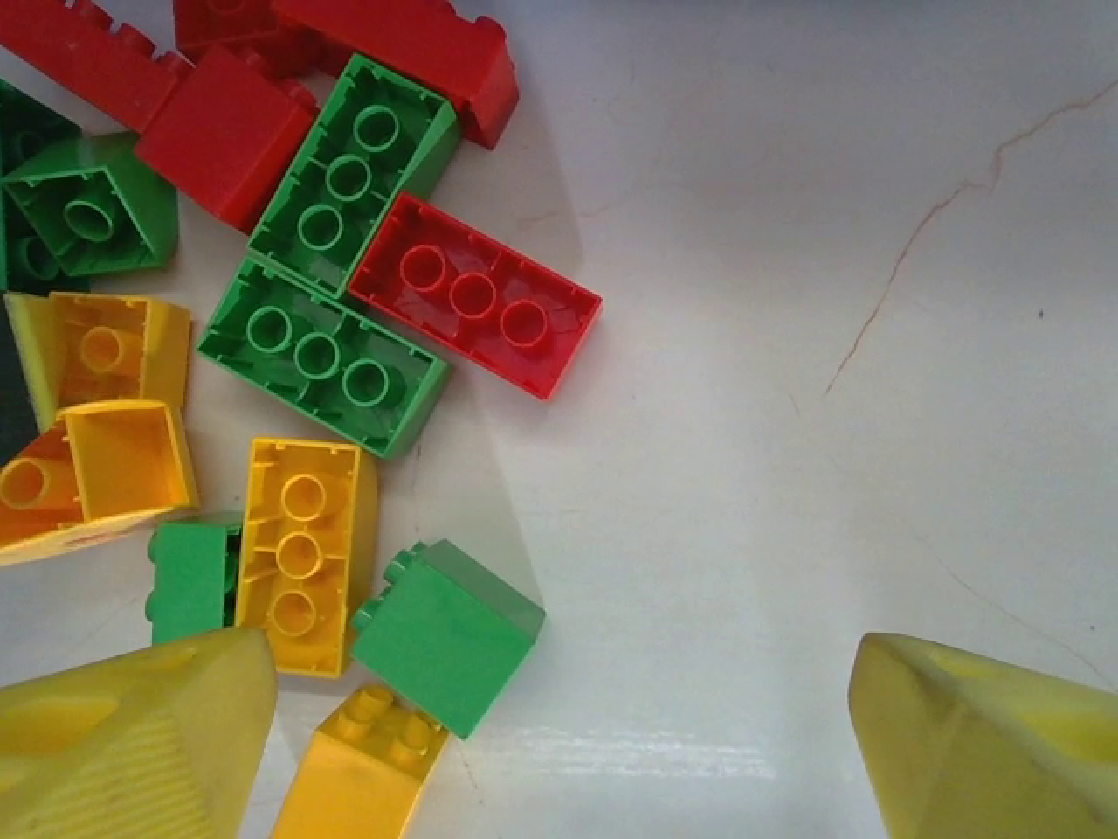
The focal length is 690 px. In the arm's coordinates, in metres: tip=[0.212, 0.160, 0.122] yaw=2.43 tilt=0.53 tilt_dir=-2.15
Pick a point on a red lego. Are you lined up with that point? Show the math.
Red lego: pixel (463, 289)
Spot straight below the gripper: (590, 554)
Error right in the image ~ -0.034 m
Error up in the image ~ 0.074 m
Image right, in the arm's axes = (cos(yaw), sin(yaw)) = (cos(2.43), sin(2.43)) = (-0.757, 0.653)
Image up, in the arm's axes = (-sin(yaw), cos(yaw)) = (-0.653, -0.757)
Move = error right * image right + error up * image up = -0.034 * (-0.757, 0.653) + 0.074 * (-0.653, -0.757) = (-0.023, -0.078) m
Goal = tip + move = (0.212, 0.160) + (-0.023, -0.078) = (0.189, 0.082) m
Length of the move = sqrt((-0.023)**2 + (-0.078)**2) = 0.081 m
Lined up (within 0.02 m)? 0.081 >= 0.02, so no
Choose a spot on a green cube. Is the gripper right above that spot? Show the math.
Green cube: pixel (448, 633)
Spot straight below the gripper: (590, 554)
Error right in the image ~ -0.035 m
Error up in the image ~ -0.017 m
Image right, in the arm's axes = (cos(yaw), sin(yaw)) = (cos(2.43), sin(2.43)) = (-0.757, 0.653)
Image up, in the arm's axes = (-sin(yaw), cos(yaw)) = (-0.653, -0.757)
Move = error right * image right + error up * image up = -0.035 * (-0.757, 0.653) + (-0.017) * (-0.653, -0.757) = (0.038, -0.010) m
Goal = tip + move = (0.212, 0.160) + (0.038, -0.010) = (0.250, 0.150) m
Length of the move = sqrt(0.038**2 + (-0.010)**2) = 0.039 m
Lined up (within 0.02 m)? 0.039 >= 0.02, so no
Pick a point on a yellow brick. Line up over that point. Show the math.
Yellow brick: pixel (367, 764)
Spot straight below the gripper: (590, 554)
Error right in the image ~ -0.055 m
Error up in the image ~ -0.050 m
Image right, in the arm's axes = (cos(yaw), sin(yaw)) = (cos(2.43), sin(2.43)) = (-0.757, 0.653)
Image up, in the arm's axes = (-sin(yaw), cos(yaw)) = (-0.653, -0.757)
Move = error right * image right + error up * image up = -0.055 * (-0.757, 0.653) + (-0.050) * (-0.653, -0.757) = (0.074, 0.002) m
Goal = tip + move = (0.212, 0.160) + (0.074, 0.002) = (0.286, 0.162) m
Length of the move = sqrt(0.074**2 + 0.002**2) = 0.074 m
Lined up before moving (within 0.02 m)? 0.074 >= 0.02, so no
